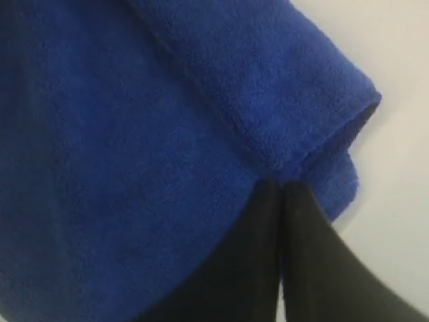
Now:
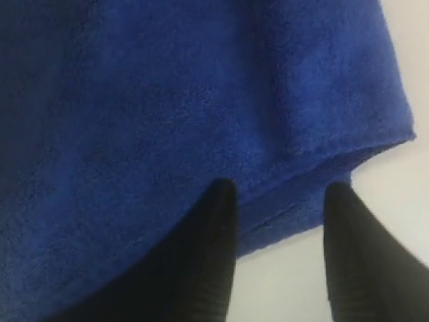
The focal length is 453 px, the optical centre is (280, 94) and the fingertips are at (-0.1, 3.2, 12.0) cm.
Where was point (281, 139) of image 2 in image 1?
[261, 163]
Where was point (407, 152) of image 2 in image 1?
[390, 110]
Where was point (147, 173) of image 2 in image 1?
[172, 247]
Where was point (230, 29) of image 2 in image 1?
[177, 97]
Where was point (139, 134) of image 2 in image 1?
[150, 218]
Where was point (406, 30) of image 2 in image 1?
[327, 9]
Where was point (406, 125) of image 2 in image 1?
[364, 91]
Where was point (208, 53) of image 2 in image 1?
[169, 126]
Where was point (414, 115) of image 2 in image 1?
[371, 77]
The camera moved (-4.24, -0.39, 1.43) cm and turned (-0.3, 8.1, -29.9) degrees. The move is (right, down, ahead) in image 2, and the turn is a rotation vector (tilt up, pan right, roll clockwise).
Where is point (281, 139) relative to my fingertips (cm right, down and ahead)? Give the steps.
In image 1: (261, 163)
Lens distortion: small
Without the rotation = (261, 163) rotated by (0.3, -8.1, 29.9) degrees = (167, 126)
Shift in x = 167 - 281 = -114 px
Pixels from centre = 167 - 280 = -113 px
Depth = (focal length × move right - pixels from centre × move ahead) / shift = (453 × (-4.24) - (-113) × 1.43) / (-114) = (-1920.72 - (-161.59)) / (-114) = -1759.13 / (-114) = 15.4 cm
Right of the camera = (x - centre x) × depth / focal length = (281 - 280) × 15.4 / 453 = 0.0 cm
Down from the camera = (y - centre y) × depth / focal length = (139 - 94) × 15.4 / 453 = 1.5 cm
Offset = (right, down, depth) - fingertips = (0.0, 1.5, 15.4) - (-0.1, 3.2, 12.0) = (0.1, -1.7, 3.4) cm
If I closed now, would that point be between the fingertips? no
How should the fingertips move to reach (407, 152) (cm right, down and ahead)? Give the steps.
In image 1: (390, 110)
Lens distortion: small
Without the rotation = (390, 110) rotated by (0.3, -8.1, 29.9) degrees = (305, 143)
Shift in x = 305 - 407 = -102 px
Pixels from centre = 305 - 280 = 25 px
Depth = (focal length × move right - pixels from centre × move ahead) / shift = (453 × (-4.24) - 25 × 1.43) / (-102) = (-1920.72 - 35.75) / (-102) = -1956.47 / (-102) = 19.2 cm
Right of the camera = (x - centre x) × depth / focal length = (407 - 280) × 19.2 / 453 = 5.4 cm
Down from the camera = (y - centre y) × depth / focal length = (152 - 94) × 19.2 / 453 = 2.5 cm
Offset = (right, down, depth) - fingertips = (5.4, 2.5, 19.2) - (-0.1, 3.2, 12.0) = (5.5, -0.7, 7.2) cm
If I closed now, would that point be between the fingertips? no
